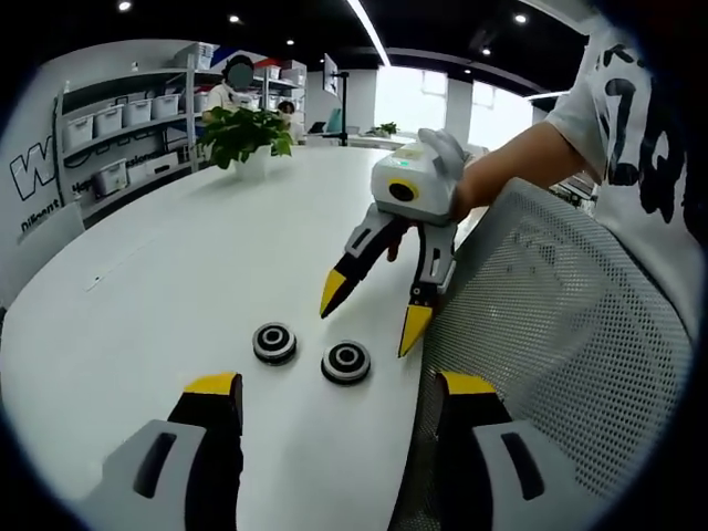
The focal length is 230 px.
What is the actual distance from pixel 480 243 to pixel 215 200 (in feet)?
2.20

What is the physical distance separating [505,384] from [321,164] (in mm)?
1040

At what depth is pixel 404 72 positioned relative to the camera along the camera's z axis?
144.58 inches

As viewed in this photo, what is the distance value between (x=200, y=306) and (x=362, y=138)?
10.130ft

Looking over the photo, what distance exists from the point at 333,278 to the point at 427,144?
0.15 meters

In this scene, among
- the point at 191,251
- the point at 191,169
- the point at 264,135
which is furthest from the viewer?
the point at 191,169

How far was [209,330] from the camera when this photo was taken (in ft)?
0.74

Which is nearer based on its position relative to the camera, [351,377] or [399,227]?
[351,377]

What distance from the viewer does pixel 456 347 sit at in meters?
0.22

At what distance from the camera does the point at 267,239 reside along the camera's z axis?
0.40m

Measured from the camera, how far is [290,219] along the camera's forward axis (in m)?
0.47

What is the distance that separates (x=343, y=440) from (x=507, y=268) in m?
0.22

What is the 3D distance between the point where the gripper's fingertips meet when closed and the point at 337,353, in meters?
0.08

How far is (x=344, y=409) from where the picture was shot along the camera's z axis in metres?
0.17

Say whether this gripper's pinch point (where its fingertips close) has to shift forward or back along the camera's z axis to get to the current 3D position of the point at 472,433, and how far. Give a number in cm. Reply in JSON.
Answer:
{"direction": "back", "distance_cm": 6.2}

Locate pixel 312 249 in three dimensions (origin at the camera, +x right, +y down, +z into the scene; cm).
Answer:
(-6.0, -3.1, 37.2)

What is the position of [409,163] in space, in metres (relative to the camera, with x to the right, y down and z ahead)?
(0.048, -0.085, 0.170)

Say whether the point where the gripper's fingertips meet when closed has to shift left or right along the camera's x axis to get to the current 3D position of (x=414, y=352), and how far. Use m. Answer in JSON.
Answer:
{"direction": "right", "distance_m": 0.062}

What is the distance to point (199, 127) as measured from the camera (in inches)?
75.26

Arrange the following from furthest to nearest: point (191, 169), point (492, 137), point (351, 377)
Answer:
point (492, 137), point (191, 169), point (351, 377)

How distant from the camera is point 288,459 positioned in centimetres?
13.0

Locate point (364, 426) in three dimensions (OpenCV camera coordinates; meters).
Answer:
(0.012, 0.127, 0.159)

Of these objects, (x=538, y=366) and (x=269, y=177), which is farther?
(x=269, y=177)

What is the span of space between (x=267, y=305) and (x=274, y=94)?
4.26 metres

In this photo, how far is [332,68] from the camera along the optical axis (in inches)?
58.79

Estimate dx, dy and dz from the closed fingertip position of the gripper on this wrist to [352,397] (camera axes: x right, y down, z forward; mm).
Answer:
(-1, 52, 65)

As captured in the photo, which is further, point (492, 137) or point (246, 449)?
point (492, 137)
